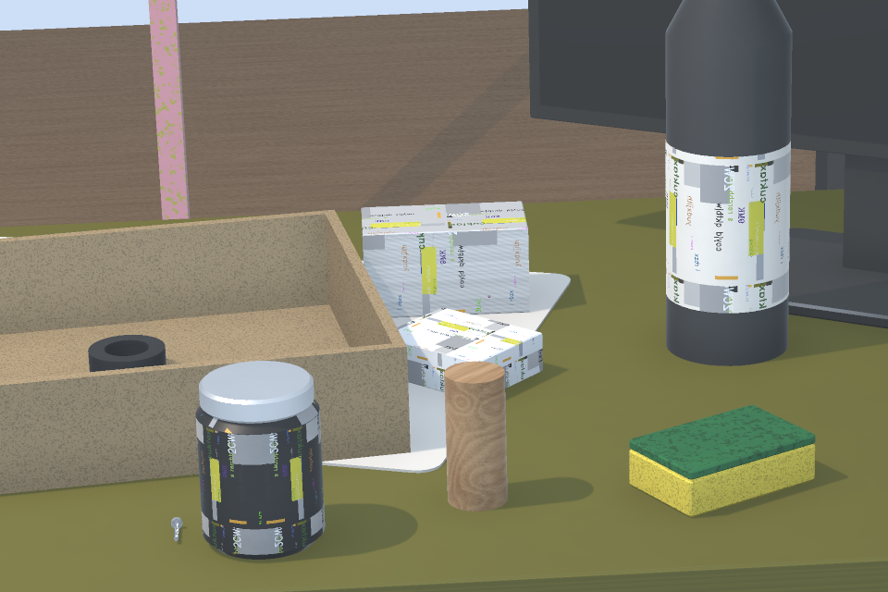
Operator: Looking at this photo, what's the depth of the box near [449, 257] (metres)?
Robot: approximately 2.14 metres
Operator: What's the straight distance from the surface at [659, 376] over to the sponge near [721, 460] (metres)?
Robot: approximately 0.23 metres
Operator: Tell me how far into the scene the cylinder near [475, 436] sits, measured from the camera. I need it in metres.
Robot: approximately 1.80 metres
Operator: The box near [449, 257] to the cylinder near [475, 436], how far (metres)?
Robot: approximately 0.36 metres
Operator: Find the depth of the sponge near [721, 460]. I need it in metres.
Robot: approximately 1.80 metres
Operator: what depth is the surface at [854, 78] at
I need it in metres.
Robot: approximately 2.14 metres
Operator: What's the depth to the surface at [396, 298] (metres)?
Robot: approximately 2.15 metres
